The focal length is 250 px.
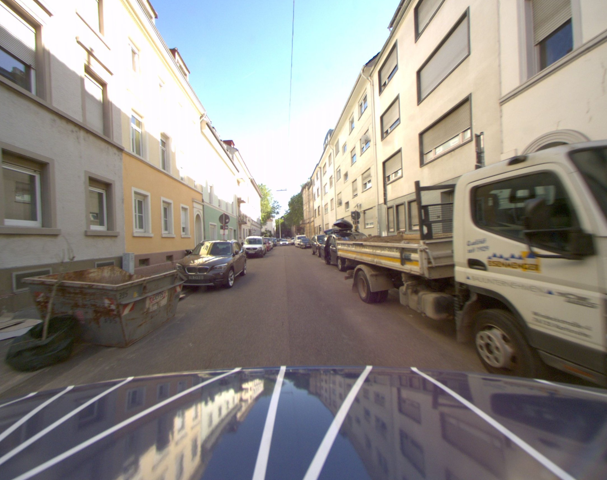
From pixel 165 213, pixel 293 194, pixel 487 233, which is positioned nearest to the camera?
pixel 487 233

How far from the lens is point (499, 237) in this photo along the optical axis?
283 centimetres

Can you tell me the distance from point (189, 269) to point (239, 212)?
27600 mm

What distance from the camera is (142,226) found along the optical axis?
405 inches

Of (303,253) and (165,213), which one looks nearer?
(165,213)

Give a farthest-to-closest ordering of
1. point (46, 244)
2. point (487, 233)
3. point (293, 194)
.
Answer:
point (293, 194)
point (46, 244)
point (487, 233)

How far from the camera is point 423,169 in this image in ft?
37.3

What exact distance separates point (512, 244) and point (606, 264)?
933mm

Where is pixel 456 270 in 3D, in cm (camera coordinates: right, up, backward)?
(172, -35, -305)

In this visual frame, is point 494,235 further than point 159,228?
No

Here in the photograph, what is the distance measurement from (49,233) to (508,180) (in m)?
8.79

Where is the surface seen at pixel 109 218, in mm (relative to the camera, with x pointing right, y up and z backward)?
(-6579, 731, -8037)

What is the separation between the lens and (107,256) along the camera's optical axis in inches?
310

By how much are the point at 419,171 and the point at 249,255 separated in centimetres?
1330

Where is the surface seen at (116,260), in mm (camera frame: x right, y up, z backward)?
(-6484, -720, -8211)

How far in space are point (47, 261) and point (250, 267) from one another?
959 centimetres

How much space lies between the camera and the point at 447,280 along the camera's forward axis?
368 centimetres

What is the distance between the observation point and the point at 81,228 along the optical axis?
6.78m

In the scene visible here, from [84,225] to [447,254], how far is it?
8961 mm

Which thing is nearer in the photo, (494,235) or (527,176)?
(527,176)

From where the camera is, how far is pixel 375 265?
16.6ft

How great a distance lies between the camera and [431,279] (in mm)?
3608

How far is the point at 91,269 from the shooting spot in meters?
7.04
